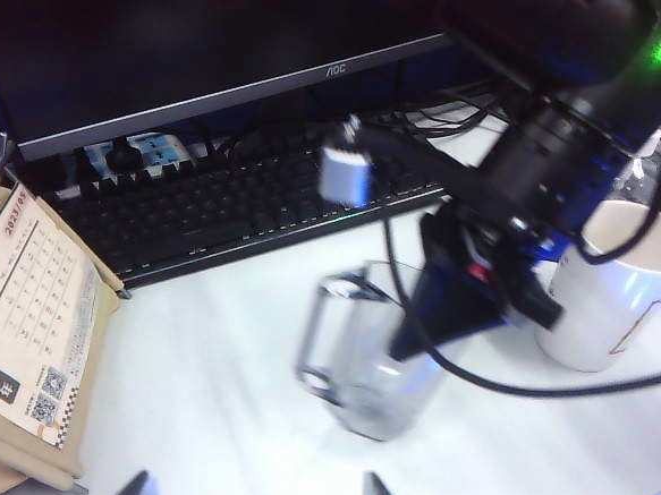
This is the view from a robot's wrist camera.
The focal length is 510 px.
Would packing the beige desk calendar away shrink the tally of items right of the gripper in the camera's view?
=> no
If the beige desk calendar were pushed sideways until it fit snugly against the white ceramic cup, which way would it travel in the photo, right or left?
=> right
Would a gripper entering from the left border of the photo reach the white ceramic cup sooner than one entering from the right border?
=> no
